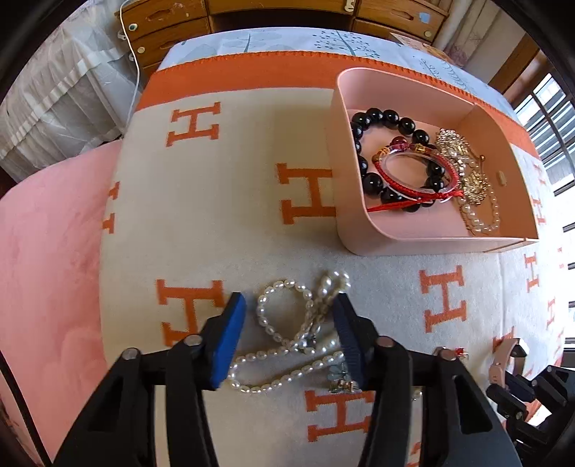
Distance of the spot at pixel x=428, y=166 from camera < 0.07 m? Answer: Nope.
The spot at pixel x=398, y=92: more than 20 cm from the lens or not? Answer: Nope.
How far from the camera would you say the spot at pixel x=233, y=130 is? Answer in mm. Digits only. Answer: 149
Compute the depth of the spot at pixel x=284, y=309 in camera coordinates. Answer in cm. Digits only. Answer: 12.4
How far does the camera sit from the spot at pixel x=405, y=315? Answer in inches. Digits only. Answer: 4.9
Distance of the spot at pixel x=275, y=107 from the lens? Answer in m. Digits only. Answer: 0.155
